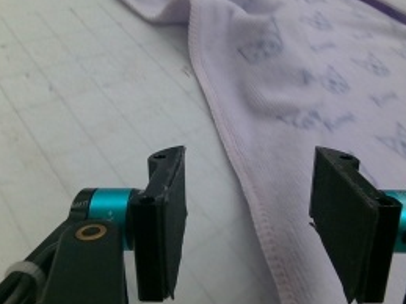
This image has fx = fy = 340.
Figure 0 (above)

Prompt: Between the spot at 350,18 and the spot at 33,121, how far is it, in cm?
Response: 27.9

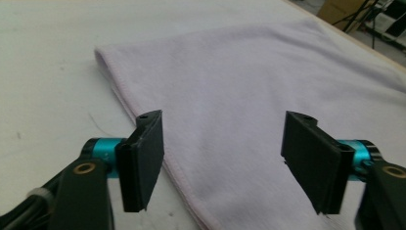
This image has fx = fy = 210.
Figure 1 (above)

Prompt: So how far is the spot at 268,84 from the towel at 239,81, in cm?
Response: 3.5

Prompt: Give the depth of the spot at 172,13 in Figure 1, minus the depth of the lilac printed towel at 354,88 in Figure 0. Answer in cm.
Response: 7.8

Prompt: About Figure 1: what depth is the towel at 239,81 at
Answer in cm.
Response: 23.2

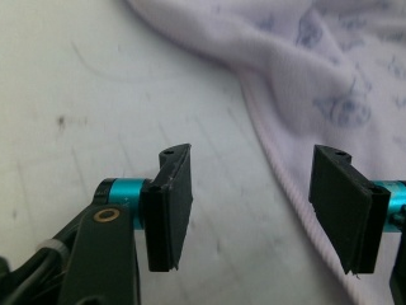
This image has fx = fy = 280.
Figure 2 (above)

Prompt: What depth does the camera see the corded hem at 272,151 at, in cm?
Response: 14.2

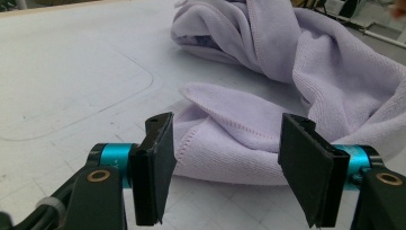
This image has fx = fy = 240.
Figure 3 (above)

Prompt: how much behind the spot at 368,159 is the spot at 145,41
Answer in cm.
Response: 24.8

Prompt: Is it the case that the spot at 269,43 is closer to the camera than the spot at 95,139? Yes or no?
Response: no

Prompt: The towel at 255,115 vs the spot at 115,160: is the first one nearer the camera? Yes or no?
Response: no

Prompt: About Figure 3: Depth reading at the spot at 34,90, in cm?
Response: 21.3

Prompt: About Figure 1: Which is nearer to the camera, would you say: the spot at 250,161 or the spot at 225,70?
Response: spot at 250,161

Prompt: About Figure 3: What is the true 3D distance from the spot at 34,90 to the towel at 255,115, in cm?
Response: 19.2

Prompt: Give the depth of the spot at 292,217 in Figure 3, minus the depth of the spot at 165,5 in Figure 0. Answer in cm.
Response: -6.4

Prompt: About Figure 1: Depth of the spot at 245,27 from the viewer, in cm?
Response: 33.2

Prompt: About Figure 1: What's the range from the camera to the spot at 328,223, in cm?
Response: 14.5

